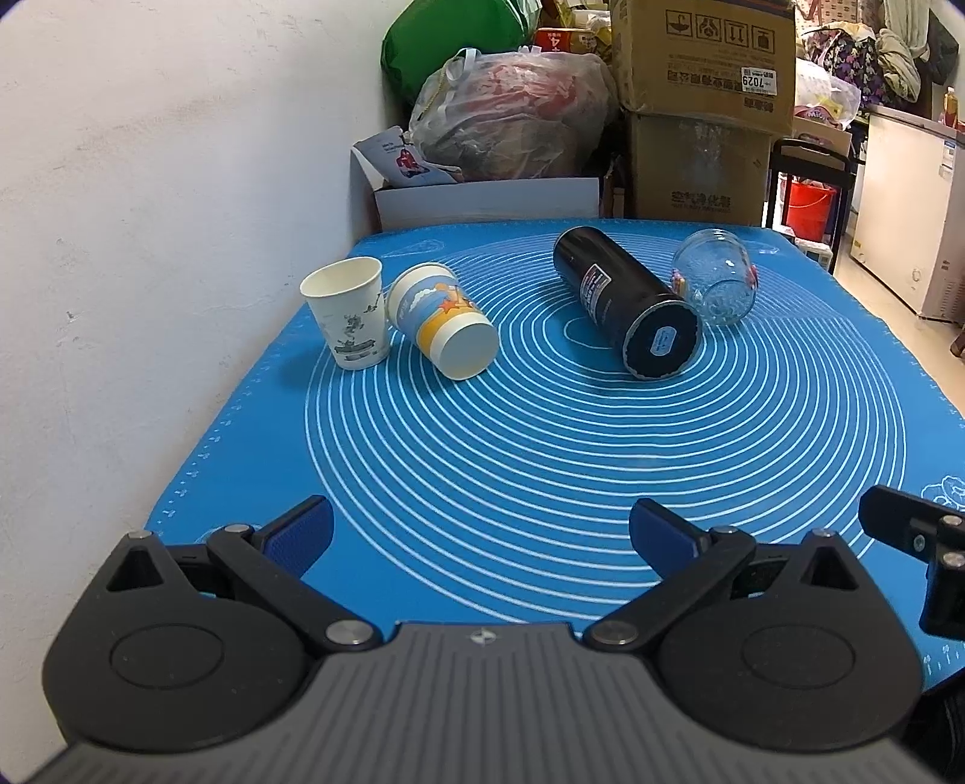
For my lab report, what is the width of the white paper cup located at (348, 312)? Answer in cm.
roughly 5.7 centimetres
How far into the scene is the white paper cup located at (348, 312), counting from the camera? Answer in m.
roughly 0.329 metres
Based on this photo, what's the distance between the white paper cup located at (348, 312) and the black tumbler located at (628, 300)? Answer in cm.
roughly 20.8 centimetres
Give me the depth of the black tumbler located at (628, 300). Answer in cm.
roughly 30.5 centimetres
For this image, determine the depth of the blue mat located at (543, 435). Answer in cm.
roughly 28.8 centimetres
